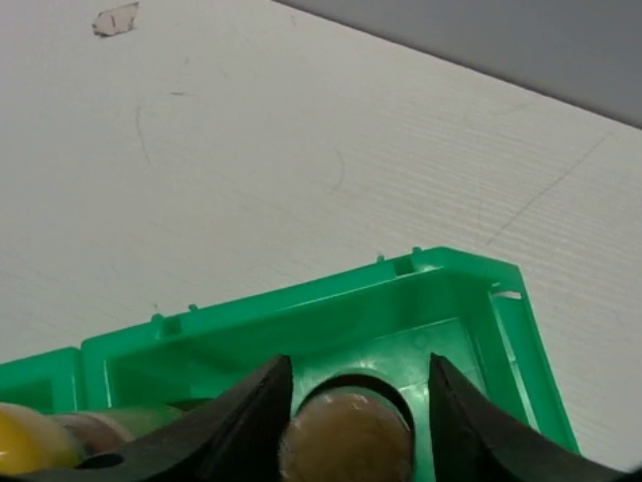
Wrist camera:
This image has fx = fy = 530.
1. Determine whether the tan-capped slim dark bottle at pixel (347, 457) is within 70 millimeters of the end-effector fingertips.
Yes
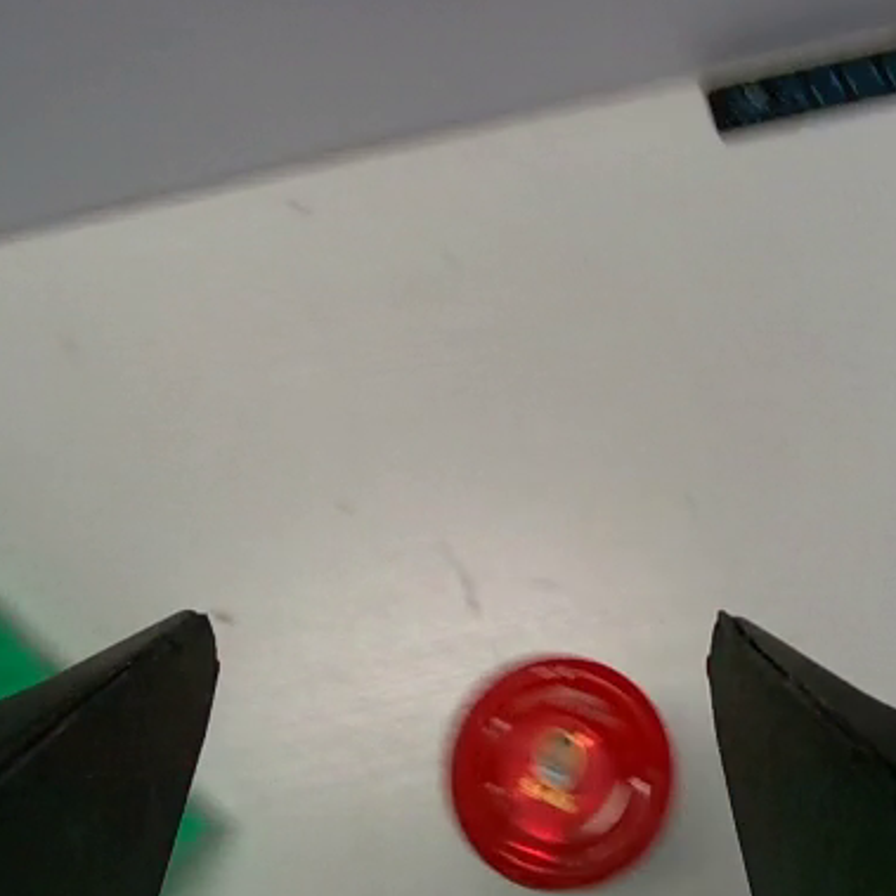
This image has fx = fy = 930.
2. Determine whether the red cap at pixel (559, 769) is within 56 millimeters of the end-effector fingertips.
No
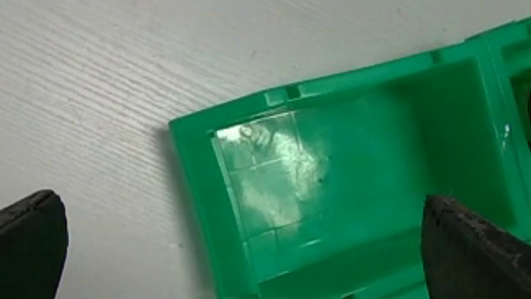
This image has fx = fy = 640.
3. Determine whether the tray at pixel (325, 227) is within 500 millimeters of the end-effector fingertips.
Yes
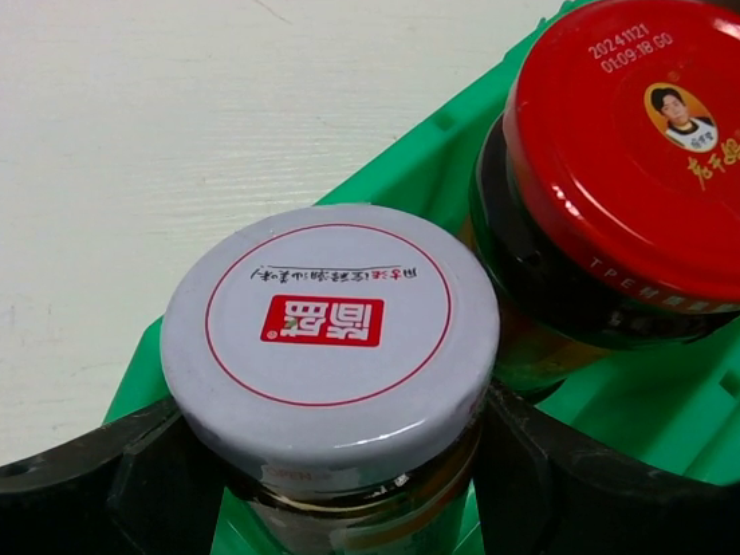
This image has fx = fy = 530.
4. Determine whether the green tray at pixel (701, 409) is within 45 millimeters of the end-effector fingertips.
No
